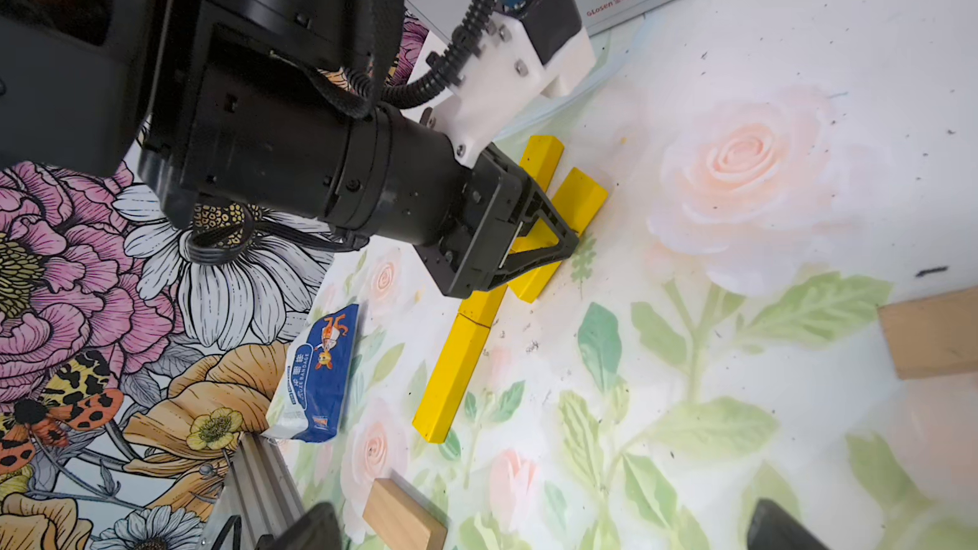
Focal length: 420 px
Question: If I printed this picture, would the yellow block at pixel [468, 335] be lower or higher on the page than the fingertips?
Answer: higher

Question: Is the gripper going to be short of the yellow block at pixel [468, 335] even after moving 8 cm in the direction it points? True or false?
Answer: true

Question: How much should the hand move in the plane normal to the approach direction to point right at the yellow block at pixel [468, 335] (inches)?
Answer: left by 2.3 in / down by 3.7 in

